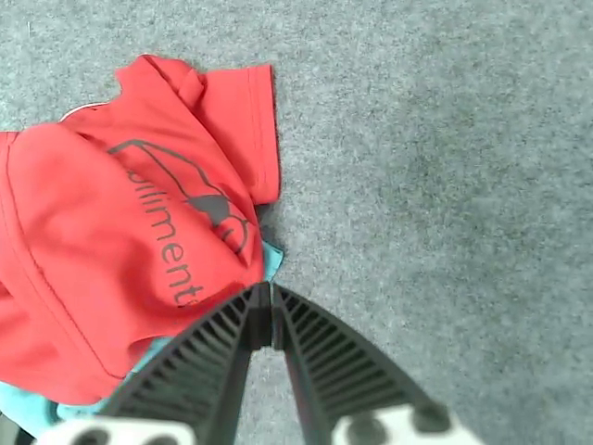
<question>So how far away from us is the teal shirt at (28, 409) in this picture in centimetres? Roughly is fine.</question>
<answer>Approx. 23 cm.</answer>
<question>What's the depth of point (559, 116) in this frame in centimetres? Roughly is fine.</question>
<answer>Approx. 27 cm.</answer>
<question>what depth is the red shirt at (112, 241) at
Use centimetres. Roughly is fine.</question>
<answer>Approx. 22 cm.</answer>
<question>If I'm looking through this camera, how far away is point (313, 135) in centimetres? Roughly is fine.</question>
<answer>Approx. 29 cm.</answer>
<question>What's the distance from my viewpoint to point (245, 165) in centimetres? Roughly is fine.</question>
<answer>Approx. 28 cm.</answer>
<question>How far is point (123, 335) from where the picture was taken in centimetres? Roughly is fine.</question>
<answer>Approx. 20 cm.</answer>
